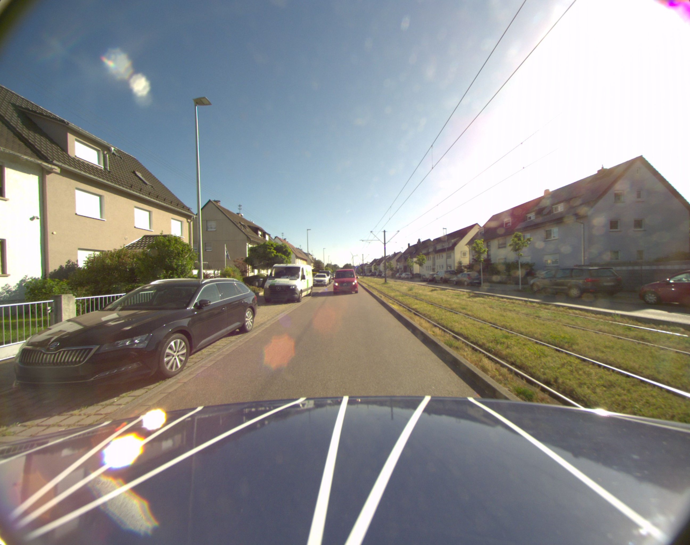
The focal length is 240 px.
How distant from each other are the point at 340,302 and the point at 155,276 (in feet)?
27.4

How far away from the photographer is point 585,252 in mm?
23189

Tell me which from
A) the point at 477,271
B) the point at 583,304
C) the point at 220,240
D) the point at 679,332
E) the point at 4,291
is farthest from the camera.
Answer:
the point at 477,271

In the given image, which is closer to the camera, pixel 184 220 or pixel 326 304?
pixel 326 304

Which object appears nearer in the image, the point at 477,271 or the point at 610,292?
the point at 610,292

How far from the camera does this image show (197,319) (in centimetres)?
446

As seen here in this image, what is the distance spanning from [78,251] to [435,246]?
2542 inches

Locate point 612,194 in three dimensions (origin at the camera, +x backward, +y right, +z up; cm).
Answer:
(-2273, 2497, 759)

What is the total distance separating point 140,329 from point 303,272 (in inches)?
450

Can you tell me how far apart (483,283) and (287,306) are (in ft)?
67.1

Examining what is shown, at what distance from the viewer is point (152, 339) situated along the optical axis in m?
3.52

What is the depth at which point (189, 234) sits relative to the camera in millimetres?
18569

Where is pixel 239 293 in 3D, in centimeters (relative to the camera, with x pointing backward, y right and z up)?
(-658, -289, -50)

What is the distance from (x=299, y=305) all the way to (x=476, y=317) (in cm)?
841

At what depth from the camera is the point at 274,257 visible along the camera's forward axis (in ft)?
71.5

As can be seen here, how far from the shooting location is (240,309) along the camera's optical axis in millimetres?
6179

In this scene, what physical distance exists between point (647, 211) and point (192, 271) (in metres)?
37.3

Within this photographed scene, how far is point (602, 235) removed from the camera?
22819 mm

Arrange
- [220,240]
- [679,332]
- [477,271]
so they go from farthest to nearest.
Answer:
1. [477,271]
2. [220,240]
3. [679,332]

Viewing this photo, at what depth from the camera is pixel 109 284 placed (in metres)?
9.90

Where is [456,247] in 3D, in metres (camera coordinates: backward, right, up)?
(-50.97, 23.26, 5.77)

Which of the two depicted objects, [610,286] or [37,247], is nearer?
[37,247]

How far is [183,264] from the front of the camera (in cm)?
972
